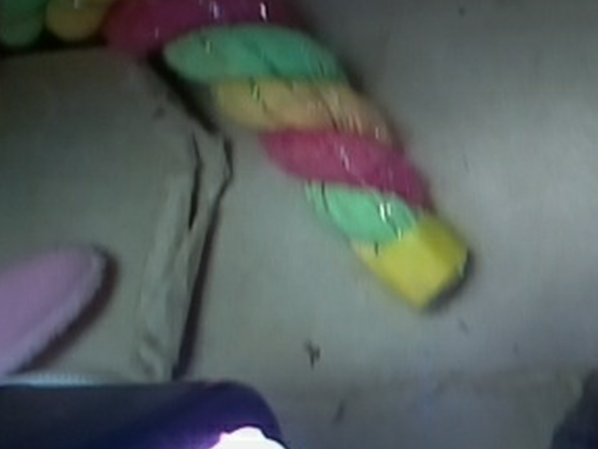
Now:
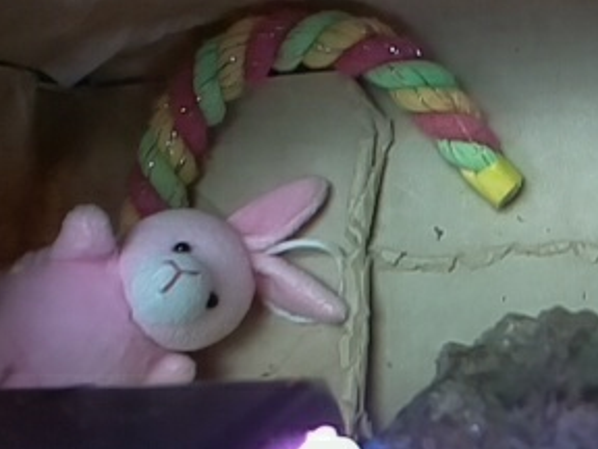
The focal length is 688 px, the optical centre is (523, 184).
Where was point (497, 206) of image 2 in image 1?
[420, 306]
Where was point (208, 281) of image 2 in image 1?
out of view
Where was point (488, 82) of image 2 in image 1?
[408, 71]
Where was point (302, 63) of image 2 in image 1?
[45, 30]
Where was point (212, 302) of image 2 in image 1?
out of view
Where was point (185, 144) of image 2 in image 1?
out of view
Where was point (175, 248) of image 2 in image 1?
out of view
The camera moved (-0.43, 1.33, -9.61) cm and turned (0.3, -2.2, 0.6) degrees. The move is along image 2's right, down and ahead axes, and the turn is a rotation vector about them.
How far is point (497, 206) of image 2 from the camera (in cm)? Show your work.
Same point in image 1: (420, 306)
Lens distortion: small
Corrected for the turn = (420, 306) rotated by (-0.3, 2.2, -0.6) degrees = (448, 310)
Disparity in y = 310 - 206 = 104 px
Pixels from centre = 310 - 184 = 126 px
Depth = (focal length × move down - pixels from centre × move ahead) / disparity = (688 × 1.33 - 126 × (-9.61)) / 104 = (915.04 - (-1210.86)) / 104 = 2125.9 / 104 = 20.4 cm
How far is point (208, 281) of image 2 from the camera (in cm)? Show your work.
Same point in image 1: out of view, so can't triangulate
Estimated depth ≈ 17.4 cm
